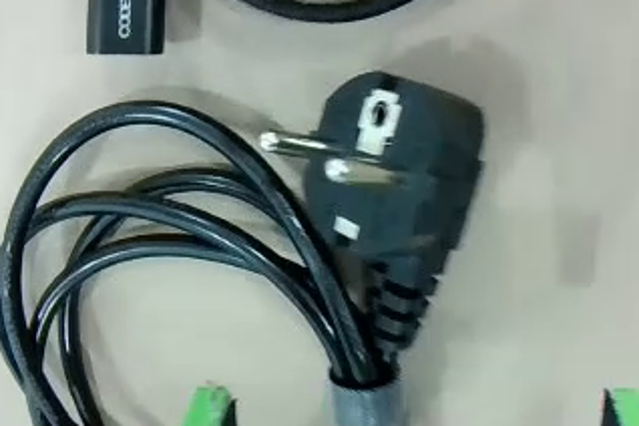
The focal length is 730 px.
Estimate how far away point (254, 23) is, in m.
0.163
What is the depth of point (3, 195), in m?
0.191
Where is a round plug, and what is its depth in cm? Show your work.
Position in the image: (394, 149)
Edges: (332, 244), (479, 156)
Apparent size = sqrt((479 - 332)^2 + (244 - 156)^2) = 171 px
Actual size ≈ 3.5 cm
Distance = focal length * actual size / apparent size = 730 * 3.5 / 171 = 14.9 cm
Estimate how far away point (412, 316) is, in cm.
16.5
